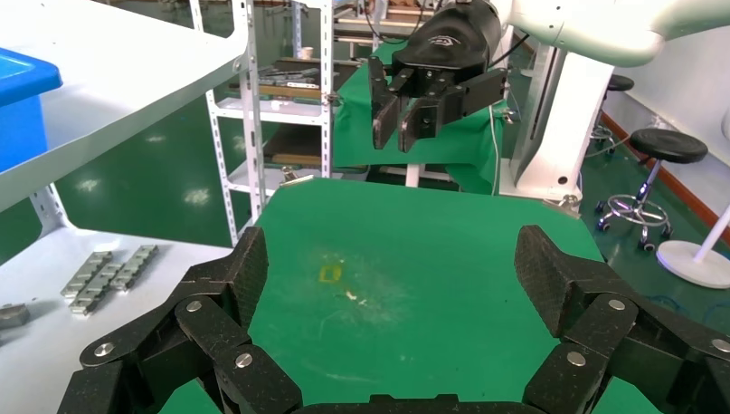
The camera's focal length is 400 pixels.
### Of the two, the spot at pixel (x=566, y=95) and the spot at pixel (x=127, y=183), which one is farther back? Reply in plain English.
Looks like the spot at pixel (x=127, y=183).

### Give the depth of the spot at pixel (x=312, y=219) relative to the camera. Reply in plain English.
Close to 71.9 cm.

### Order the spot at pixel (x=466, y=373) and the spot at pixel (x=12, y=126) by distance to the camera: which is closest? Reply in plain English.
The nearer one is the spot at pixel (x=12, y=126).

### Tell me the distance from the viewpoint to the spot at pixel (x=86, y=21). Reply in plain English.
The camera is 52.4 cm from the spot at pixel (x=86, y=21).

### Estimate the camera's range to the spot at pixel (x=693, y=272). Reply in plain English.
204.9 cm, roughly.

### In the actual world, the spot at pixel (x=693, y=272) is how far from the spot at pixel (x=566, y=95)? Reply in plain English.
That's roughly 116.7 cm.

### Tell me how far it is between the spot at pixel (x=86, y=21) and the spot at pixel (x=312, y=219). Reply in plain English.
It comes to 43.5 cm.

